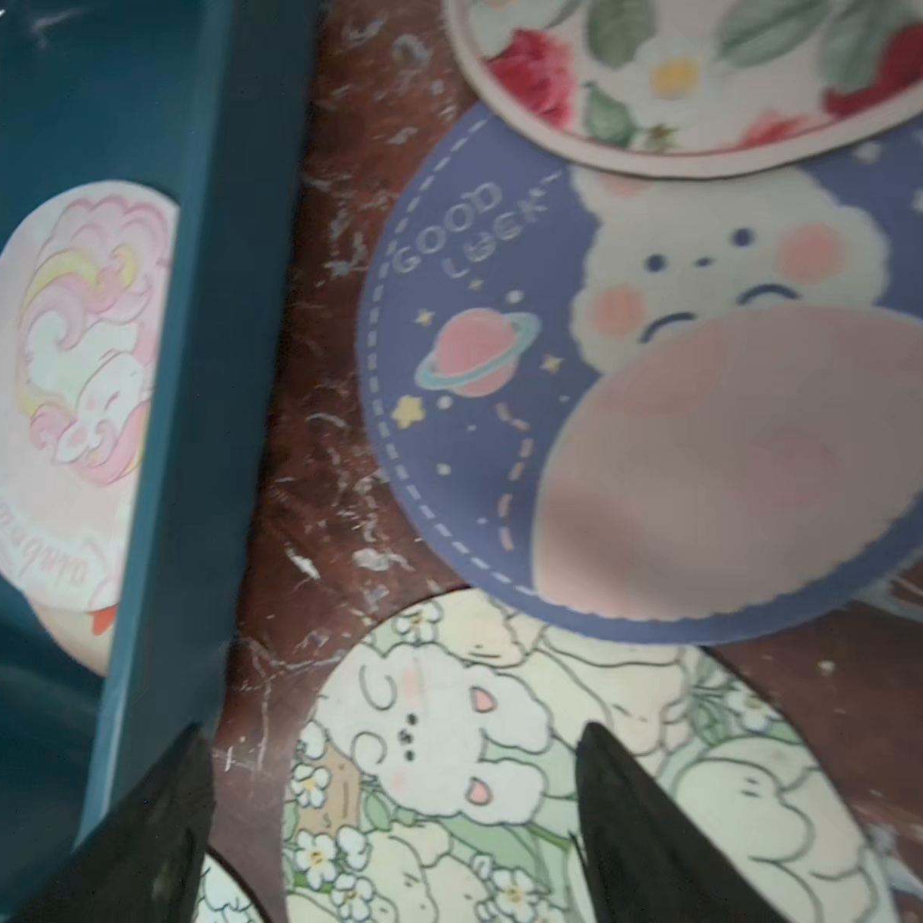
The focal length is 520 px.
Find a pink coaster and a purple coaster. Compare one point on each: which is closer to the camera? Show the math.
Pink coaster: pixel (66, 321), depth: about 23.1 cm
Purple coaster: pixel (691, 389), depth: about 15.2 cm
Depths: 15.2 < 23.1
Closer to the camera: purple coaster
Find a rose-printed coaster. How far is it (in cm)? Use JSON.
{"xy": [651, 88], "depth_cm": 15.8}
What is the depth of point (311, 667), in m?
0.194
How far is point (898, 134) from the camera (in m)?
0.137
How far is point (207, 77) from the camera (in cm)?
13.2
